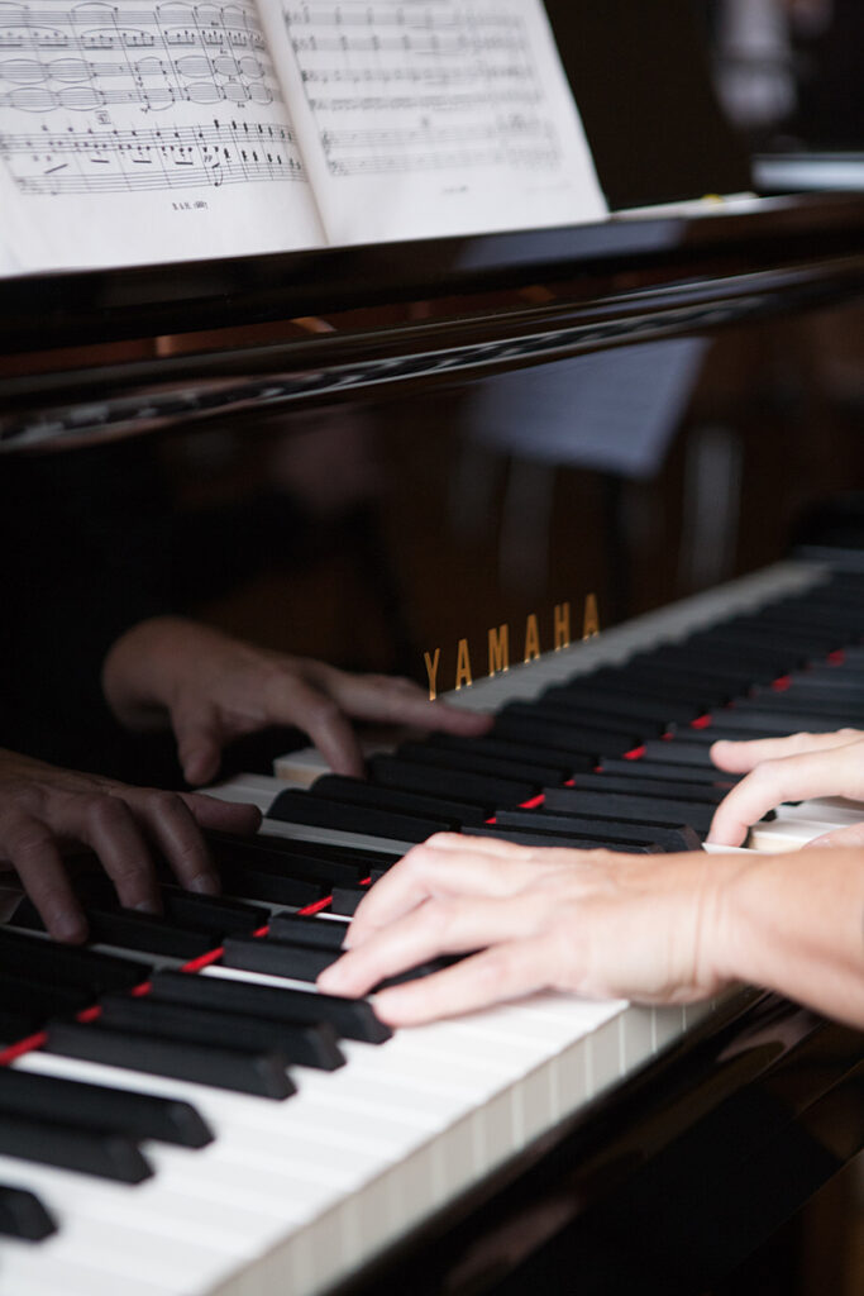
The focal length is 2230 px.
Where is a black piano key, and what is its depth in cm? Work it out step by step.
Location: (225, 1030)
Edges: (101, 1008), (339, 1051)
Span in the image = √((339 − 101)² + (1051 − 1008)²) = 242 px
Real span ≈ 8.0 cm
Depth = focal length × real span / span in the image = 2230 × 8.0 / 242 = 73.7 cm
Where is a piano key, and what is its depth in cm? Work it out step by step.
Location: (173, 1058)
Edges: (49, 1034), (290, 1081)
Span in the image = √((290 − 49)² + (1081 − 1034)²) = 246 px
Real span ≈ 8.0 cm
Depth = focal length × real span / span in the image = 2230 × 8.0 / 246 = 72.5 cm
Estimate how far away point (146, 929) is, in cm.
80.5
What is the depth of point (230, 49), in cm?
95.0
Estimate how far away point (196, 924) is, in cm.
81.6
